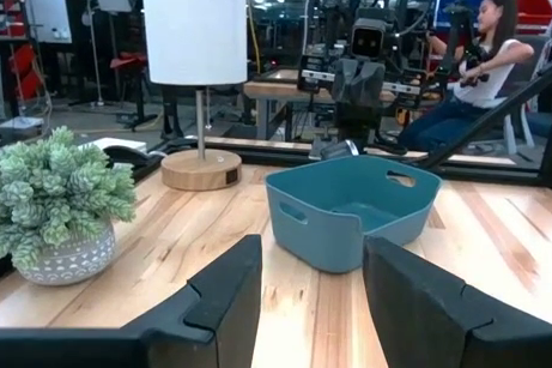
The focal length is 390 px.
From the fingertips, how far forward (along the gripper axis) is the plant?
Approximately 20.7 centimeters
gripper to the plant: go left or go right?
Left
